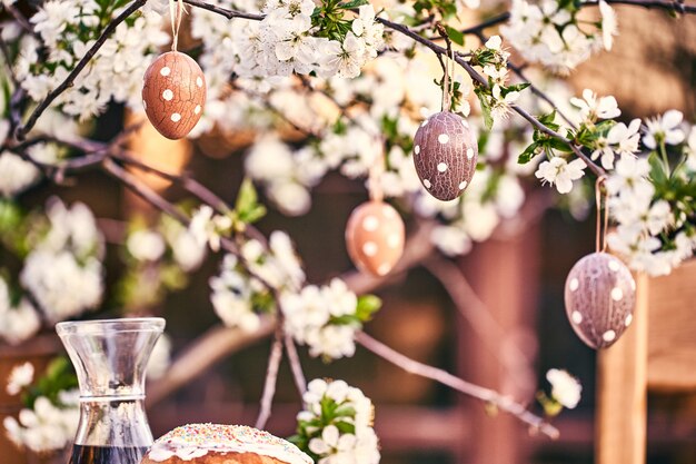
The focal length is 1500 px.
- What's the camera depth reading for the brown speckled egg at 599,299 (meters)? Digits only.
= 0.889
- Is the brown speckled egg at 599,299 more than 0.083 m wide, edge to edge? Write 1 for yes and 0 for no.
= 0
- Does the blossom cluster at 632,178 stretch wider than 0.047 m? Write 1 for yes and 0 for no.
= 1
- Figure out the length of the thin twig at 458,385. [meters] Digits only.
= 0.166
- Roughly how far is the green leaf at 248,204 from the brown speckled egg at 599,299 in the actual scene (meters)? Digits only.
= 0.342
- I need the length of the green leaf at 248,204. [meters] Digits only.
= 0.034
